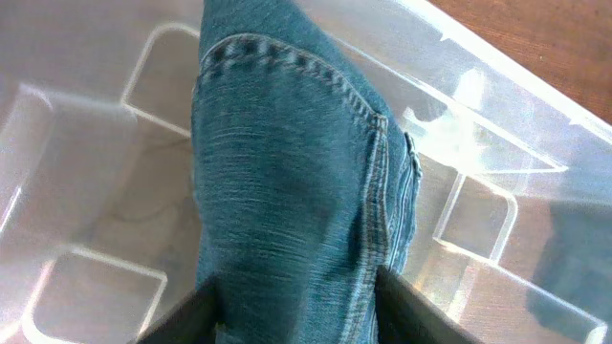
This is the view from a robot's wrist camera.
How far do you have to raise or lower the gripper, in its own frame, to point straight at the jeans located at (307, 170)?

3.3 cm up.

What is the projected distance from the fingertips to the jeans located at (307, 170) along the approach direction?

About 1.0 cm.

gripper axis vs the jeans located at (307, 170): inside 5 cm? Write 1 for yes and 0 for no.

1

